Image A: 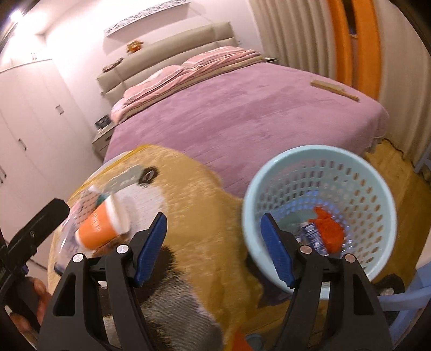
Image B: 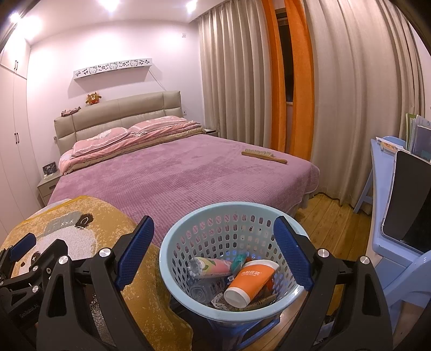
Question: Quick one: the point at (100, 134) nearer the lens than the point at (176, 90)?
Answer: Yes

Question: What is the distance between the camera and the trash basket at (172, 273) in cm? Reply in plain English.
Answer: About 23.2 centimetres from the camera.

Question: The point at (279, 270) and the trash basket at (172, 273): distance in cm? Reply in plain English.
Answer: Just about 25.3 centimetres.

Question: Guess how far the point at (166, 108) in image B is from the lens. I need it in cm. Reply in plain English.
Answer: About 228.9 centimetres.

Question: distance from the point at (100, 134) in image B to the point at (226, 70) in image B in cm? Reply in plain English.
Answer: Around 183.4 centimetres.

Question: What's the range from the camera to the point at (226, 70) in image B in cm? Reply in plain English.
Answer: That's 202.2 centimetres.

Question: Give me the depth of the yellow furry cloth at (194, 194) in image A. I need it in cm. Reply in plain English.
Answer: Estimated at 26.5 centimetres.

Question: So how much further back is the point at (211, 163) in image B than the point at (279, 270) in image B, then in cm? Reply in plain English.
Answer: Roughly 76.0 centimetres farther from the camera.

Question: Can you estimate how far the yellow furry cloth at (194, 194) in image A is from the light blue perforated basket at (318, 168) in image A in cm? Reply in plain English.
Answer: Best guess: 26.1 centimetres.

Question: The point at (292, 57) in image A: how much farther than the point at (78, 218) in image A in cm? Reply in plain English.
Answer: The gap is 133.4 centimetres.

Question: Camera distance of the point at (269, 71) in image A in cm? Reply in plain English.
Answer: It's about 120.1 centimetres away.

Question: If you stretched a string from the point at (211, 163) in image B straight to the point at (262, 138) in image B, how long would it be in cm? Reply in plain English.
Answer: About 116.9 centimetres apart.

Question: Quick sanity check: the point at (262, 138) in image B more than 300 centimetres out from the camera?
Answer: No

